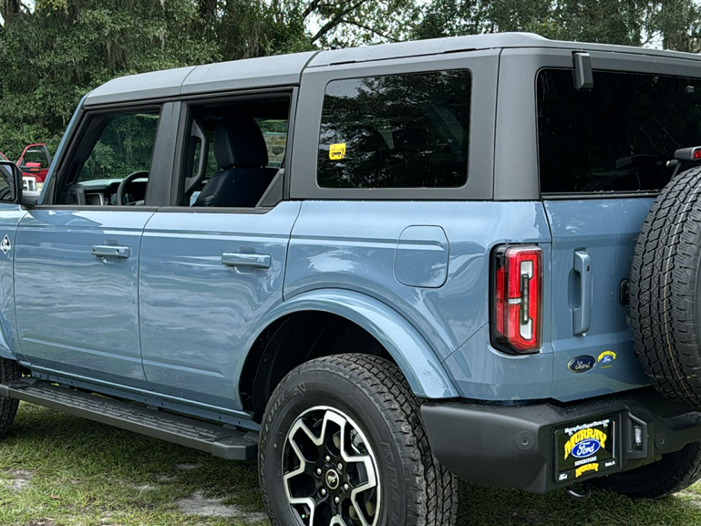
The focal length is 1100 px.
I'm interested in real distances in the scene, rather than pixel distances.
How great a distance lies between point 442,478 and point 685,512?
1.64 m

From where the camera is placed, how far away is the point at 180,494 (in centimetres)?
503

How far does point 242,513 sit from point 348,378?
50.7 inches

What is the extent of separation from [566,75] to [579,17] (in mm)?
22288

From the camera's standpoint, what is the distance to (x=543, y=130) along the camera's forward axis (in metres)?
3.67

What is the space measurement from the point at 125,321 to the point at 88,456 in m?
1.16

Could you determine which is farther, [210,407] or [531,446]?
[210,407]

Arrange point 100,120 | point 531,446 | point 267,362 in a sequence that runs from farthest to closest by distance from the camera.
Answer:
point 100,120 > point 267,362 > point 531,446

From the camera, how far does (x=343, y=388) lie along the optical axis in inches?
148

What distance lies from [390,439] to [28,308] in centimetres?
249

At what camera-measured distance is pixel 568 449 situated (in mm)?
3525

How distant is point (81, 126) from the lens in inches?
213

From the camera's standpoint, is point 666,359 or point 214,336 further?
point 214,336

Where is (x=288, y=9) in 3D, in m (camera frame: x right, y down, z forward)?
(-1.53, -6.25, 27.20)

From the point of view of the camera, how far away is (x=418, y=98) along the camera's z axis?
388cm

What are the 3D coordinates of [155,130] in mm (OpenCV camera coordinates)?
(-883, -598, 4993)

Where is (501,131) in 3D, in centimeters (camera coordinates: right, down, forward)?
(50, -43, 361)

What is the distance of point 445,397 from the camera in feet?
11.8

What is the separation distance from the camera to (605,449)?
3.64m

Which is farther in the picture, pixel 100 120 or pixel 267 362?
pixel 100 120

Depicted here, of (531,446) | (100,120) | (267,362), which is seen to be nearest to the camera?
(531,446)

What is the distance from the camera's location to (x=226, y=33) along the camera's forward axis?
82.1 ft

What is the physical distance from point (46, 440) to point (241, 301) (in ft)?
7.49
